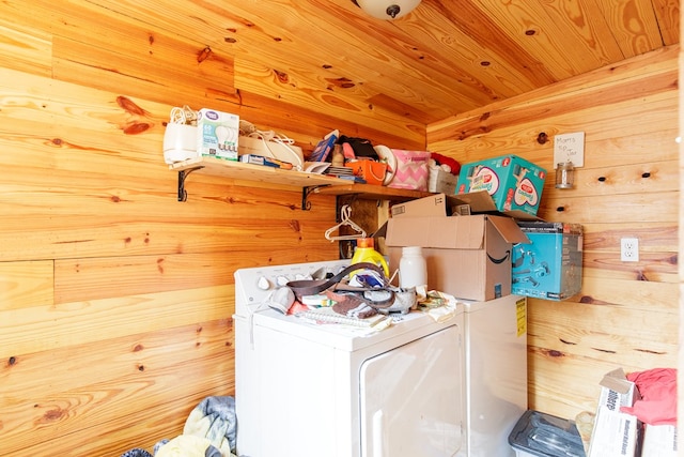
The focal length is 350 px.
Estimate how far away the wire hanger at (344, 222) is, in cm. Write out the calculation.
Opposite edges: (324, 232), (367, 232)
Real size ≈ 22.8 cm
Size in pixels = 367 - 324 = 43 px
Distance = focal length · real size / size in pixels = 350 · 22.8 / 43 = 185.6 cm
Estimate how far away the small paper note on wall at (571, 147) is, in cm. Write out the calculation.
Opposite edges: (577, 131), (577, 168)
Real size ≈ 18.4 cm
Size in pixels = 168 - 131 = 37 px
Distance = focal length · real size / size in pixels = 350 · 18.4 / 37 = 174.1 cm
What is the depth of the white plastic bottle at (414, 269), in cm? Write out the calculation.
Opposite edges: (413, 246), (413, 287)
Real size ≈ 16.3 cm
Size in pixels = 287 - 246 = 41 px
Distance = focal length · real size / size in pixels = 350 · 16.3 / 41 = 139.1 cm
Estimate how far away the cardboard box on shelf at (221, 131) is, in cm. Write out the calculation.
Opposite edges: (219, 110), (219, 158)
Real size ≈ 16.8 cm
Size in pixels = 158 - 110 = 48 px
Distance = focal length · real size / size in pixels = 350 · 16.8 / 48 = 122.5 cm
